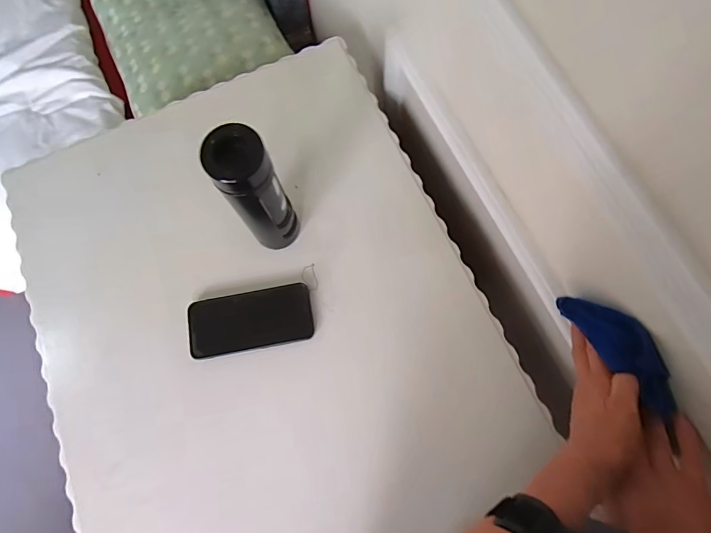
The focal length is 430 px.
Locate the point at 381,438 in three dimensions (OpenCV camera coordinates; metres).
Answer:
(0.035, 0.232, 0.585)

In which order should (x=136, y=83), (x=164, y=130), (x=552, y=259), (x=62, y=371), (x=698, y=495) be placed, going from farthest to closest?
(x=136, y=83) > (x=164, y=130) > (x=62, y=371) > (x=552, y=259) > (x=698, y=495)

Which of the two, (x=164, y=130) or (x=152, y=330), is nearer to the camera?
(x=152, y=330)

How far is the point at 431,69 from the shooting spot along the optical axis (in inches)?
22.93

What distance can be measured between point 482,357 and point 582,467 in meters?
0.23

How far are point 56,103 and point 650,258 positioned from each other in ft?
3.89

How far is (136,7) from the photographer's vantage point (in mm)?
1054

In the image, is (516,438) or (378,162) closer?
(516,438)

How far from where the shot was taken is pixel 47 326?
2.013 feet

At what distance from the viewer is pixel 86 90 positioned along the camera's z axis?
988mm

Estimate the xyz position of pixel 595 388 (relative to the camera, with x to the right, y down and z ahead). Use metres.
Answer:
(0.230, 0.117, 0.416)

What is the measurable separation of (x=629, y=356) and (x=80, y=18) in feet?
4.47

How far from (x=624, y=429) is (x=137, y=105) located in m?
1.08

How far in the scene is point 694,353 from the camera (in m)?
0.33

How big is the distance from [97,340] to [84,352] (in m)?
0.02

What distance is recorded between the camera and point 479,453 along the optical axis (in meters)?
0.56

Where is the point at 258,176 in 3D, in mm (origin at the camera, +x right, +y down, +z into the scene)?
(-104, -97, 466)

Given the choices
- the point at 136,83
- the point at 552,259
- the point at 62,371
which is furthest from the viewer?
the point at 136,83

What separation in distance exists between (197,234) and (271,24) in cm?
60.3

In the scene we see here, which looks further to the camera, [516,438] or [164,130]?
[164,130]

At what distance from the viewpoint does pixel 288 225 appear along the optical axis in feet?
1.93

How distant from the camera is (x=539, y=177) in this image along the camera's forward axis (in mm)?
505

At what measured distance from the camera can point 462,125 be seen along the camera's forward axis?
1.857ft
